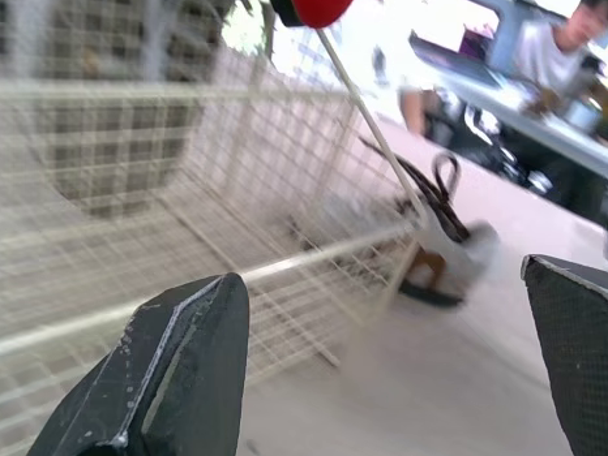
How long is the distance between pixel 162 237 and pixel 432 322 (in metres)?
0.210

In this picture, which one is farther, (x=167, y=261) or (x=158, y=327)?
(x=167, y=261)

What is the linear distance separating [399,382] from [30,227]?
253 mm

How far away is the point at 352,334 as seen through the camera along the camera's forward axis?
1.145ft

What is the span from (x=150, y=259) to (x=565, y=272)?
0.303 meters

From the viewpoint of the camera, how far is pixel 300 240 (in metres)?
0.435

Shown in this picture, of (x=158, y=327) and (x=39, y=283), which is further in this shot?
(x=39, y=283)

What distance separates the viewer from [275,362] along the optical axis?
12.09 inches

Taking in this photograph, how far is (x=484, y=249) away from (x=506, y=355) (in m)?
0.083

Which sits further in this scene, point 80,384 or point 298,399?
point 298,399

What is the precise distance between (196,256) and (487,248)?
0.220 meters

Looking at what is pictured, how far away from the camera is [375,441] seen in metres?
0.275

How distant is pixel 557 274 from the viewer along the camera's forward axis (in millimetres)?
86

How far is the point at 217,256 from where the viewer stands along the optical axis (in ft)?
1.235

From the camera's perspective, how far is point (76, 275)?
31.3 cm

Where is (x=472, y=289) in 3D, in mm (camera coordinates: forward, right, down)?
(447, 150, 55)

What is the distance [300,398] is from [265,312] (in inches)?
2.91

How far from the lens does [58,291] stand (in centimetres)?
29.7

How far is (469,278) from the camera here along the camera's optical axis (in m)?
0.392

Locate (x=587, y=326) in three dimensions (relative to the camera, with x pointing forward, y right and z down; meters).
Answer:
(0.075, 0.043, 0.015)

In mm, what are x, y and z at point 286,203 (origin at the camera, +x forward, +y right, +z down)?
(442, -14, -21)
